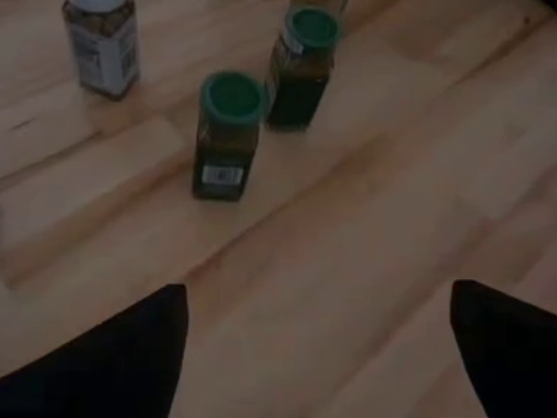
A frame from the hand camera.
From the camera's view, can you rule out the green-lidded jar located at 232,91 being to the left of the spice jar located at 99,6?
yes
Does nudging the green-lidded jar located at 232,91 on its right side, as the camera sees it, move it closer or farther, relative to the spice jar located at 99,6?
closer
